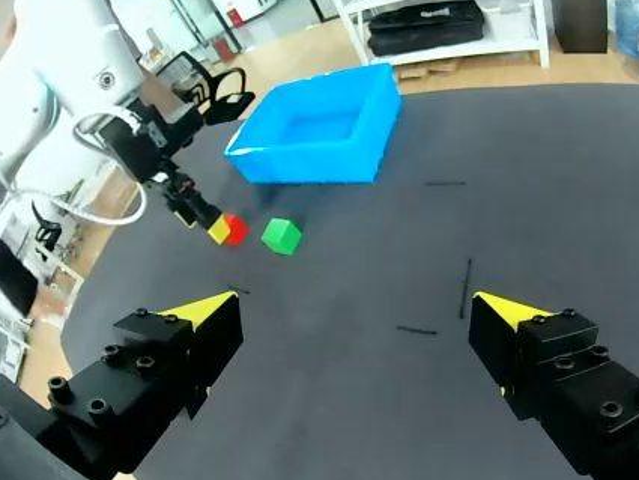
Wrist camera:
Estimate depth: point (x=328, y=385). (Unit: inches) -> 10.7 in
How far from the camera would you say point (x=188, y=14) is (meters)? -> 3.383 m
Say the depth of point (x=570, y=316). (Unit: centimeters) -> 6.9 cm
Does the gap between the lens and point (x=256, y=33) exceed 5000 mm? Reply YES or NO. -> NO
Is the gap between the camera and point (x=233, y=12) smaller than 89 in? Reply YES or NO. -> NO
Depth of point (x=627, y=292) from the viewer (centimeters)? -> 16.7 cm
